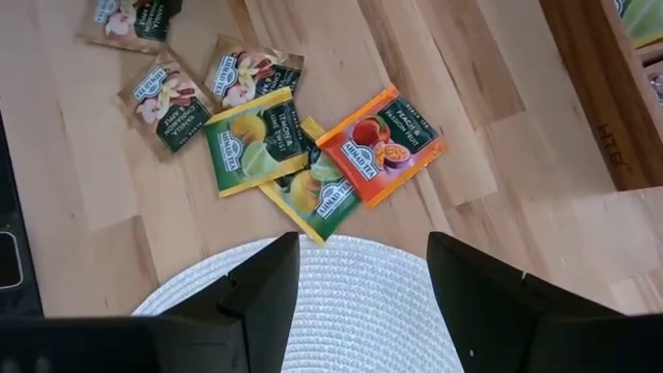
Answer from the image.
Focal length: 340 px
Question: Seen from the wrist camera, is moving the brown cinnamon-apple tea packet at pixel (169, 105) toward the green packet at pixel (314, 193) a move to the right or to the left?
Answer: right

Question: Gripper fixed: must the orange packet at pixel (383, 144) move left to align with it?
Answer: yes

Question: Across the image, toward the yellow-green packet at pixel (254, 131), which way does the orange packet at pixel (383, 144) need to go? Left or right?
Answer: left

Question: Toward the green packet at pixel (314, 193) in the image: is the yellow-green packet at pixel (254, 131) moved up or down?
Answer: down

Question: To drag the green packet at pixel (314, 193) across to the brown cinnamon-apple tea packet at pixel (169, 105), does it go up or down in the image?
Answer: up

